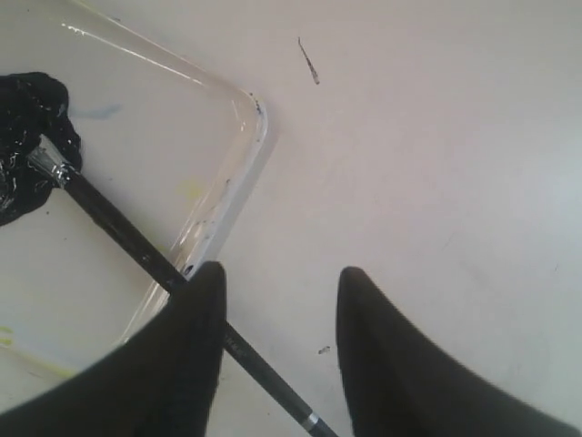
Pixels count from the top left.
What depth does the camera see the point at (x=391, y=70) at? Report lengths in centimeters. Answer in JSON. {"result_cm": 32.6}
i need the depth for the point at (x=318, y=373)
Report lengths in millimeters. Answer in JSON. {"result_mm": 270}
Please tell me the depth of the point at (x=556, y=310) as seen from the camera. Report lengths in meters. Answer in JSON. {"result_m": 0.293}
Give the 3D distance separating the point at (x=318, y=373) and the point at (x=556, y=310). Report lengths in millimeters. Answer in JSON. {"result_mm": 161}
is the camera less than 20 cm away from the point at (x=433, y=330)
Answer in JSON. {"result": false}
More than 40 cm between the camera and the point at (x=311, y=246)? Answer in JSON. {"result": false}
